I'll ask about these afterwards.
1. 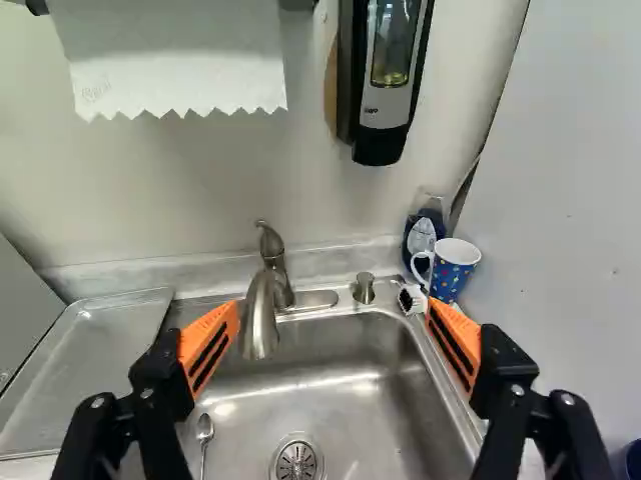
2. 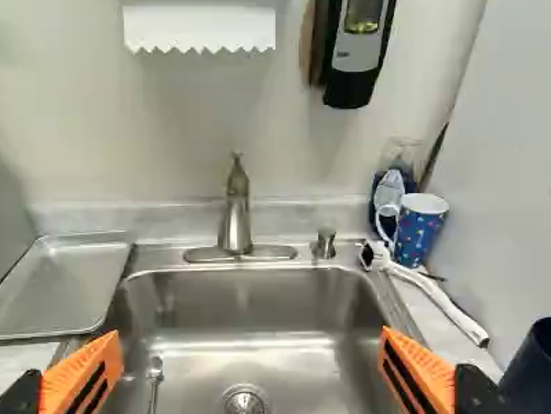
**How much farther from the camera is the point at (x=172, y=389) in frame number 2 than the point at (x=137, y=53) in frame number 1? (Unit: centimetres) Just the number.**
44.8

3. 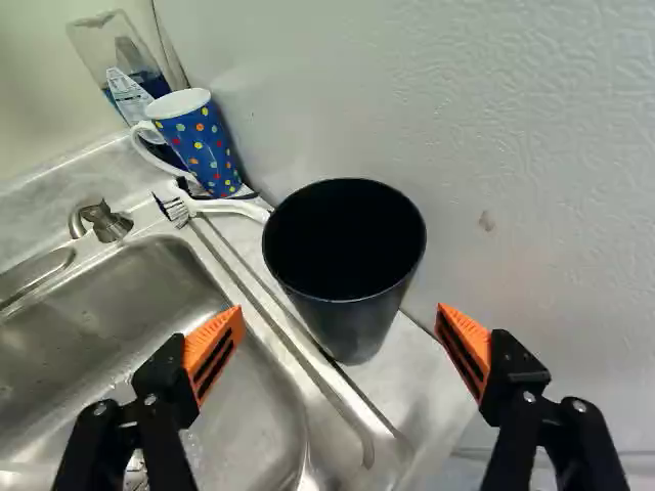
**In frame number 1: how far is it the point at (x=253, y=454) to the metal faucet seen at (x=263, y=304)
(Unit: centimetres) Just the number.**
43.3

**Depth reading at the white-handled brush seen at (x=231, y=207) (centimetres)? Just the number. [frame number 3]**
38.2

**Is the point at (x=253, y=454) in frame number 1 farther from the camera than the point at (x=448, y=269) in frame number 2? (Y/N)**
N.

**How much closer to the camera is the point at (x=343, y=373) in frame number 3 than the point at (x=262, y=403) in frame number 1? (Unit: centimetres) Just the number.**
33.6

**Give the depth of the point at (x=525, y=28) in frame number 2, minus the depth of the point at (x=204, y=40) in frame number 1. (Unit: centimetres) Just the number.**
32.5

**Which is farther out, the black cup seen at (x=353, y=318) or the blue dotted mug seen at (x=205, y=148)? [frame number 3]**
blue dotted mug

